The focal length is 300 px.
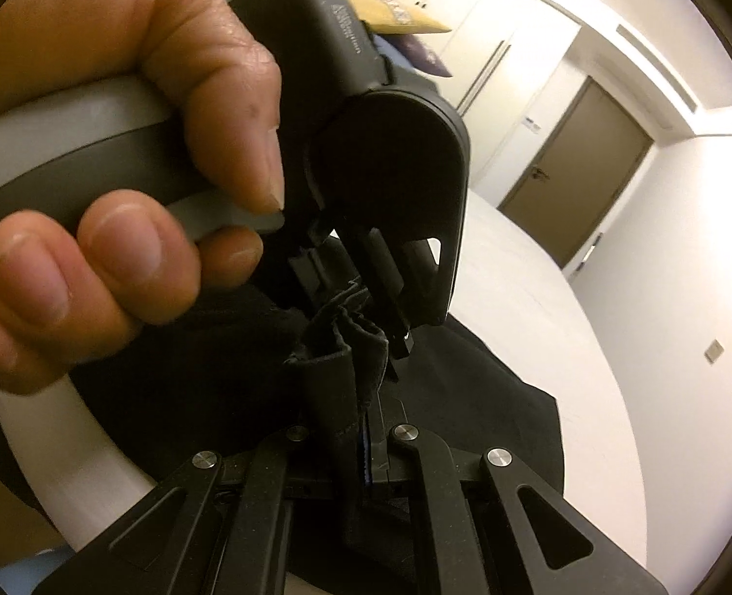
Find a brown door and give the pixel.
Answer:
[577, 176]

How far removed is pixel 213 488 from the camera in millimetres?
56

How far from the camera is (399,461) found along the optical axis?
0.242 ft

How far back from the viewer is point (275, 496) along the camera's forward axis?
5.5 cm

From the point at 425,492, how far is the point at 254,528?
0.126 feet

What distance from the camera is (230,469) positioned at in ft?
0.214

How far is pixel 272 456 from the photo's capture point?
7.0 centimetres

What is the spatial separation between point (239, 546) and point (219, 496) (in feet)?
0.070

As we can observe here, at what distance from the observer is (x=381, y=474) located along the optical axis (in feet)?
0.224

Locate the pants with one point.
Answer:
[480,397]

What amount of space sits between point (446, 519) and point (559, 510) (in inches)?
1.29

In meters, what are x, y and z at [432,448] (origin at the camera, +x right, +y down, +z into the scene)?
(0.019, 0.042, 0.075)

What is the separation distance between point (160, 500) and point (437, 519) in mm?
65

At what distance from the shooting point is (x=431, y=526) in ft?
0.153

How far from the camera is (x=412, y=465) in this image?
0.072 metres

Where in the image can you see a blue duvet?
[397, 54]

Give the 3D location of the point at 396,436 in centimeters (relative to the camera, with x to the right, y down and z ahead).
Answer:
(0.9, 4.0, 7.9)
